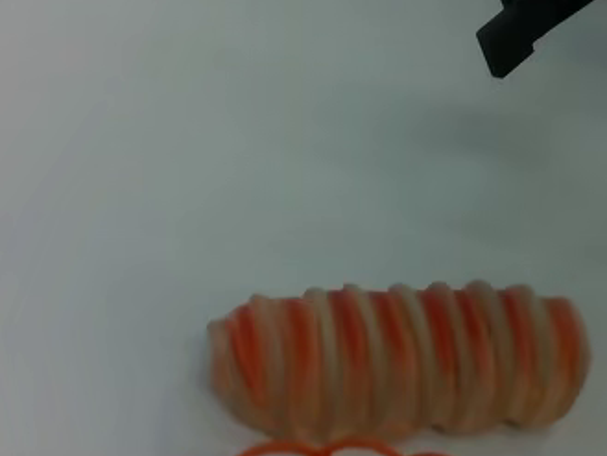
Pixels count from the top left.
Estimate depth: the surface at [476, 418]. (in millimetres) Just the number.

390

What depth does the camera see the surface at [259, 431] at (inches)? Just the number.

15.4

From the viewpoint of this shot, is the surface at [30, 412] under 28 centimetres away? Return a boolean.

false

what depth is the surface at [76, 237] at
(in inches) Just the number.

18.8

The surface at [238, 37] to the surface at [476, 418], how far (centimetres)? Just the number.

31.6

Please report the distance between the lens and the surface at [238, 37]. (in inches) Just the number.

25.1

